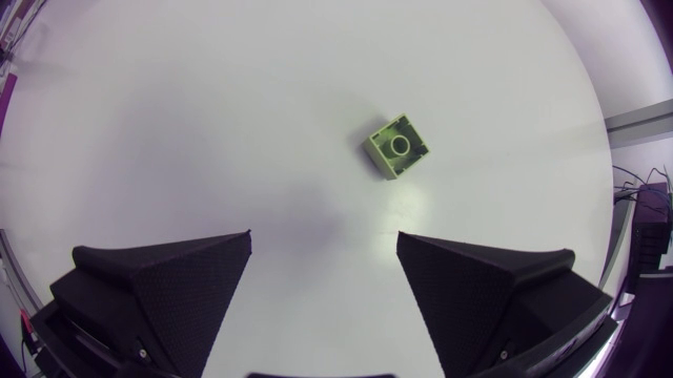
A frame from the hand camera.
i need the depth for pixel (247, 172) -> 158 mm
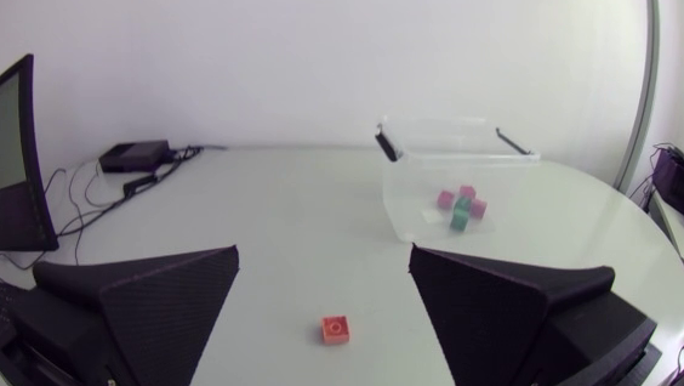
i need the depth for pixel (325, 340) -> 306 mm
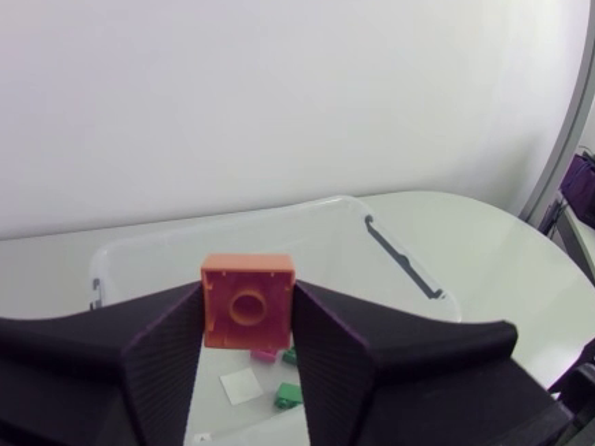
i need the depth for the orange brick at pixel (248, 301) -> 101 mm
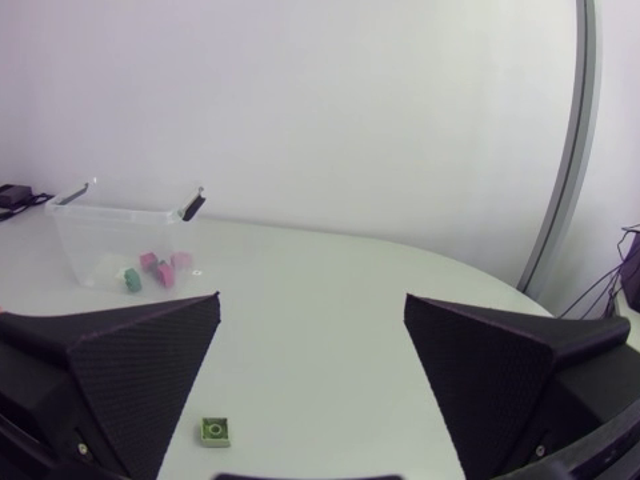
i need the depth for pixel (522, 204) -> 787 mm
